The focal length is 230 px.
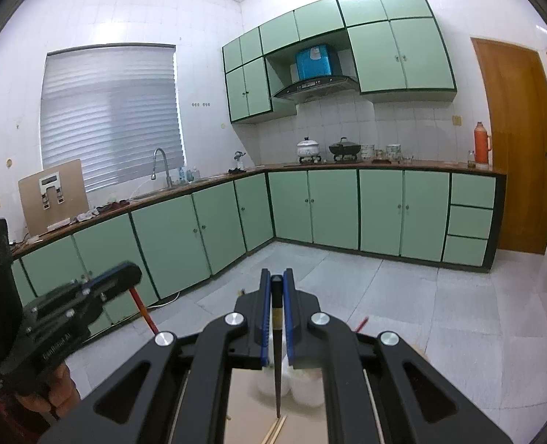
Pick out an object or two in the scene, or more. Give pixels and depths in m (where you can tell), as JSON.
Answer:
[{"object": "tan table", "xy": [239, 395], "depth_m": 0.359}, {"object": "black chopstick", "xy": [276, 366]}, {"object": "red chopstick", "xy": [143, 313]}]

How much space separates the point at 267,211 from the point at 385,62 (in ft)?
5.866

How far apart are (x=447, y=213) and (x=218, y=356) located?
172.9 cm

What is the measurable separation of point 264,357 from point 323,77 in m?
2.008

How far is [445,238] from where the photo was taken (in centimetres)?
130.1

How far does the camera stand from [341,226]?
1.871 meters

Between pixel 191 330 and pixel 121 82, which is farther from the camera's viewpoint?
pixel 121 82

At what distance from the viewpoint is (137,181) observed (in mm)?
1719

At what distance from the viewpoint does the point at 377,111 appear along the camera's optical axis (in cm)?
179.1

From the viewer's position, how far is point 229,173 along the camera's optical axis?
81.84 inches

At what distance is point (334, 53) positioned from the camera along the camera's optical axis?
1.722m

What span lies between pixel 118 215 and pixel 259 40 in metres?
2.130

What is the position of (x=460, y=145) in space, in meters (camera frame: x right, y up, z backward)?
(1.650, 0.675, -1.375)

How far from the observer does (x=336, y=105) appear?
2031 mm

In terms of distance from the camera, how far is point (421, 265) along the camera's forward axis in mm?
1492

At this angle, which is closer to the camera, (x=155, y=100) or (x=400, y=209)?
(x=400, y=209)

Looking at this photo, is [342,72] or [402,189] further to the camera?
[342,72]

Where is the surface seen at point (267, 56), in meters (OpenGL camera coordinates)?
(-0.067, 1.696, -1.848)
